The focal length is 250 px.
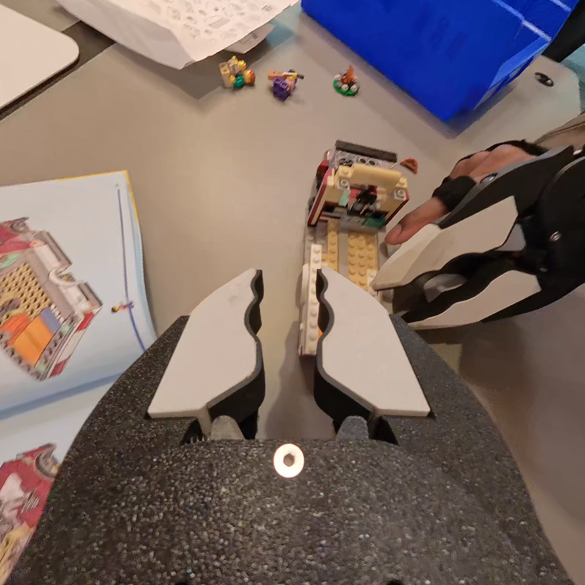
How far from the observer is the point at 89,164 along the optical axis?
0.21 meters

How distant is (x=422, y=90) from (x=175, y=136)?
30.1 centimetres

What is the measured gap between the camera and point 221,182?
228 mm

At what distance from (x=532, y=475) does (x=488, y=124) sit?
1.297 feet

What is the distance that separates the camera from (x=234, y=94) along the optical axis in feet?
0.89

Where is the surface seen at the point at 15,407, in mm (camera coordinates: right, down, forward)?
(-155, 64, 140)

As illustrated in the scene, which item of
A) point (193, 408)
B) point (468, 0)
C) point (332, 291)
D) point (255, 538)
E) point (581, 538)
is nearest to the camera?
point (255, 538)

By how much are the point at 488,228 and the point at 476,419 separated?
0.13m

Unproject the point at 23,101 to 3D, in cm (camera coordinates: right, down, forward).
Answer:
(-24.0, -17.0, 22.0)

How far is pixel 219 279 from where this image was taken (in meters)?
0.20

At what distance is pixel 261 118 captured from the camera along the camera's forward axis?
26.5 centimetres

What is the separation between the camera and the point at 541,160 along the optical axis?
135mm

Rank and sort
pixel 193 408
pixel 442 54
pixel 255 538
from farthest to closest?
pixel 442 54 > pixel 193 408 > pixel 255 538

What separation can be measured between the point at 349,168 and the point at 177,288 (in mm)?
149

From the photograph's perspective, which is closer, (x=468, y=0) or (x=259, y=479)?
(x=259, y=479)

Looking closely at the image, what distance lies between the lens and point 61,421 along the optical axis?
14.2 centimetres

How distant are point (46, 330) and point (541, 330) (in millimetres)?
372

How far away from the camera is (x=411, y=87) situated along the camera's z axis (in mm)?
317

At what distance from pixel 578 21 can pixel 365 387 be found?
1.02 metres

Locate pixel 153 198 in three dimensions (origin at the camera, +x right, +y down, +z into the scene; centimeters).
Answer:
(-11.8, -8.0, 21.0)

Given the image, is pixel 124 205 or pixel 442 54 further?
pixel 442 54

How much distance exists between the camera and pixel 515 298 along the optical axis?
0.554 ft

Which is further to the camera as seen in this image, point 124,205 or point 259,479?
point 124,205
